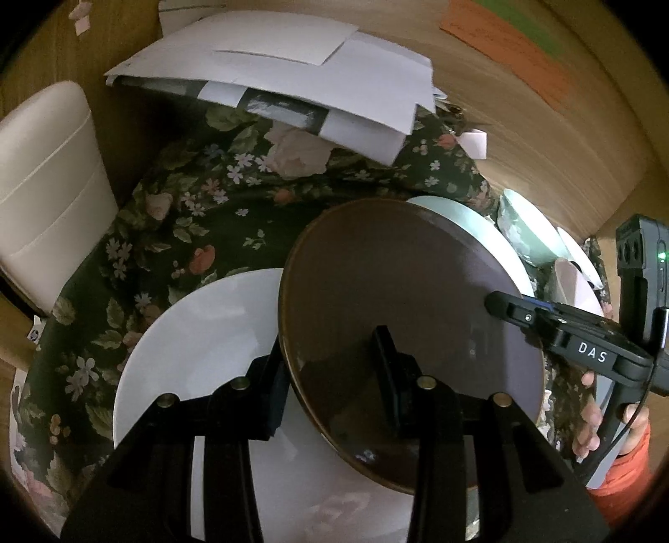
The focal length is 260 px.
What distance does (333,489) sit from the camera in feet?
0.328

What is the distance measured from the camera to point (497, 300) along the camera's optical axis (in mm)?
164

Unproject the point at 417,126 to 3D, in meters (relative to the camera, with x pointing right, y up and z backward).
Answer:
(0.066, 0.115, -0.176)

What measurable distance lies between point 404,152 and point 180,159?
18.2 centimetres

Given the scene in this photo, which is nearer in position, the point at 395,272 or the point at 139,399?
the point at 139,399

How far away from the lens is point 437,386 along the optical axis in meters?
0.074

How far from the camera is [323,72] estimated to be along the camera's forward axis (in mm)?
102

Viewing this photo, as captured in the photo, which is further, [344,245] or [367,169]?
[367,169]

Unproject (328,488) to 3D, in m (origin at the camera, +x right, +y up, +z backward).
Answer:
(-0.004, -0.117, -0.100)

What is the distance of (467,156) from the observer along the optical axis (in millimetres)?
214

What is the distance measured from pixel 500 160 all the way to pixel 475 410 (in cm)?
37.8

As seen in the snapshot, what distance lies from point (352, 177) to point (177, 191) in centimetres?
14.7

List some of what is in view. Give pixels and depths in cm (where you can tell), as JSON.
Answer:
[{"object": "dark brown plate", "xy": [402, 293], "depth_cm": 15.4}, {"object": "white plate", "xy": [201, 334], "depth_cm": 11.9}, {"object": "floral dark green cloth", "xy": [188, 217], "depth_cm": 17.5}, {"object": "white chair", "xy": [46, 188]}]

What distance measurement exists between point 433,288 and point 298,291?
9.9cm

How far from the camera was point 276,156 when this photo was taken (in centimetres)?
17.6

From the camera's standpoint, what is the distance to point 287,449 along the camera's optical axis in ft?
0.358

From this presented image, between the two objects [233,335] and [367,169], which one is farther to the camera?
[367,169]

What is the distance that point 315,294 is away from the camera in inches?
4.80
